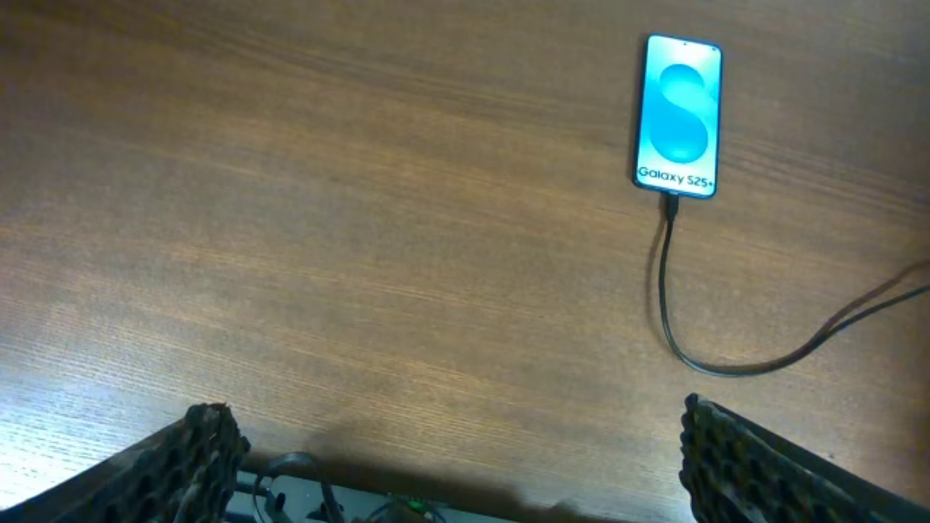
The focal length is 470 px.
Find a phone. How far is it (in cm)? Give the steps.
Position in the image: (683, 70)
Edge pixels: (641, 113), (719, 119)
Span in pixels = √((719 - 641)² + (119 - 113)²) = 78 px
Real span ≈ 7.4 cm
Depth = focal length · real span / span in pixels = 470 · 7.4 / 78 = 44.6 cm
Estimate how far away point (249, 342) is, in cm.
36.2
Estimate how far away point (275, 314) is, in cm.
36.8
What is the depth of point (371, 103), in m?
0.412
